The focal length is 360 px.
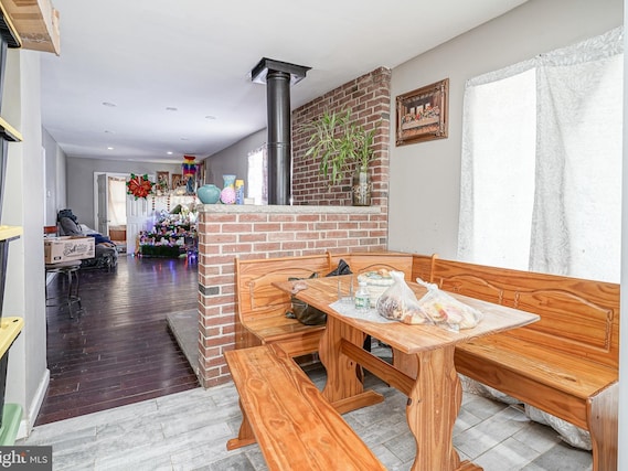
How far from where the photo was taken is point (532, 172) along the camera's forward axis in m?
2.24

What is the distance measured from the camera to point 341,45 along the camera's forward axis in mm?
2909

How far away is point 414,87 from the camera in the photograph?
3.12 m

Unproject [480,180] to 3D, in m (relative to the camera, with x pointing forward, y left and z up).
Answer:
(2.52, -1.20, 0.40)

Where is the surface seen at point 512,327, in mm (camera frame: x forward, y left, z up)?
(1349, -770, -355)

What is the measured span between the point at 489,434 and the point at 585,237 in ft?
4.06

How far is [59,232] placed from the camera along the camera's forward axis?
7.31 meters

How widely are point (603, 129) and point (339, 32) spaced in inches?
73.5

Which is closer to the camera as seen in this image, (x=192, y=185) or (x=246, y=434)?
(x=246, y=434)

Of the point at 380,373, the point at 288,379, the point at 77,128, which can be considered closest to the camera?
the point at 288,379

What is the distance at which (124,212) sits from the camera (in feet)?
35.3

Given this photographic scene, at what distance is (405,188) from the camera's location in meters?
3.24

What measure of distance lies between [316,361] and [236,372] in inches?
50.0

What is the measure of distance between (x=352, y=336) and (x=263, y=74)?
2516 mm

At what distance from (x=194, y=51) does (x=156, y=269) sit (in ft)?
16.9

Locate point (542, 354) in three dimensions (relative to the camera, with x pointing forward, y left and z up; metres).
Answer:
(1.90, -1.25, -0.65)

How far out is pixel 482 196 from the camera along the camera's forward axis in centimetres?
251

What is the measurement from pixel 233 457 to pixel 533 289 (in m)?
1.92

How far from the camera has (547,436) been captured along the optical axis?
1949mm

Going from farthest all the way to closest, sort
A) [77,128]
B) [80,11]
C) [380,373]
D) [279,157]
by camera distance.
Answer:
[77,128], [279,157], [80,11], [380,373]

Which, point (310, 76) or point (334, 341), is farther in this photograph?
point (310, 76)

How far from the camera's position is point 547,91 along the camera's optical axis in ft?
6.86

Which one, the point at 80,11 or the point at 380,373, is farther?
the point at 80,11
